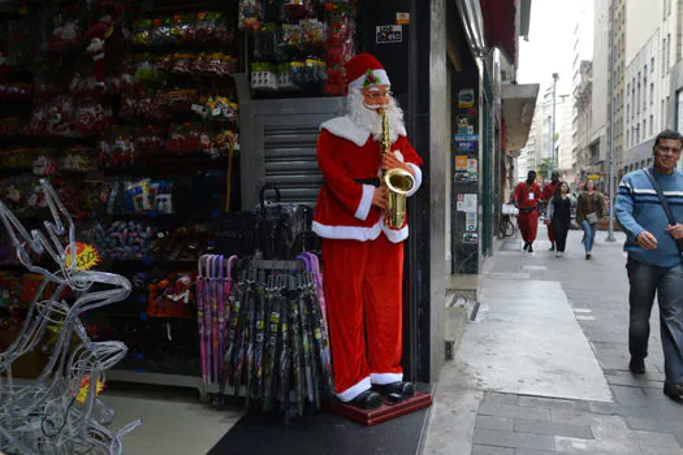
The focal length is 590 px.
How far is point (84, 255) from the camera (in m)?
2.232
